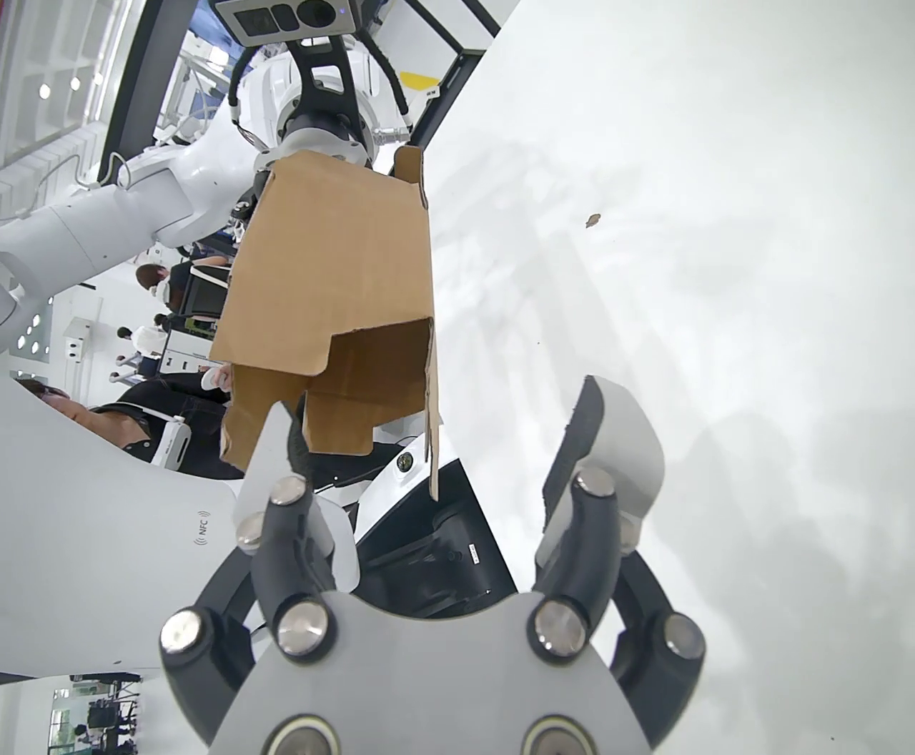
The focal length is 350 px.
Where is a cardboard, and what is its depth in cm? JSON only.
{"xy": [329, 313], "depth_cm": 13.2}
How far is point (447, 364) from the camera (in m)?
0.41
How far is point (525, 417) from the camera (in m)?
0.31
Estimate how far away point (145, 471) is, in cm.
36.2
